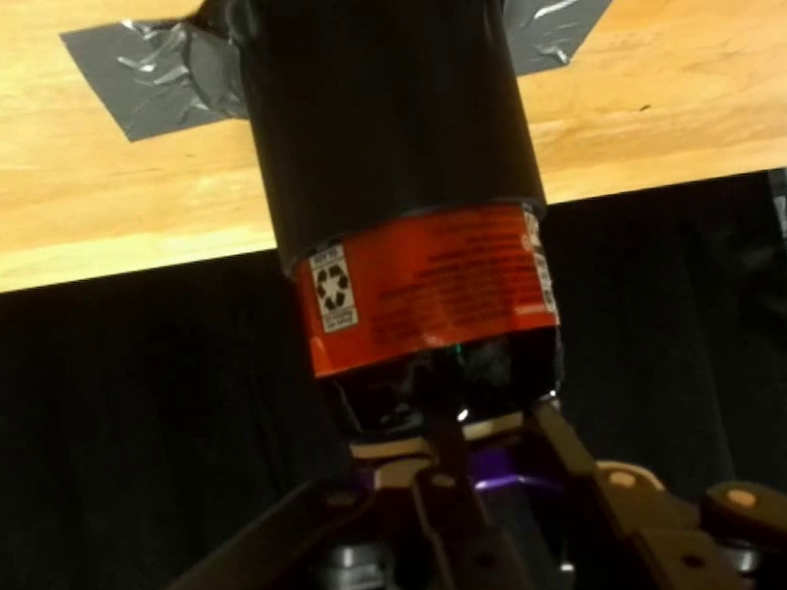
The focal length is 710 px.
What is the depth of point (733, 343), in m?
0.825
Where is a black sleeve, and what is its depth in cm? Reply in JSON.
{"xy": [391, 116], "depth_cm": 16.5}
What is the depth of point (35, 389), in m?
0.594
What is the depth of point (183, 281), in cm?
63.9
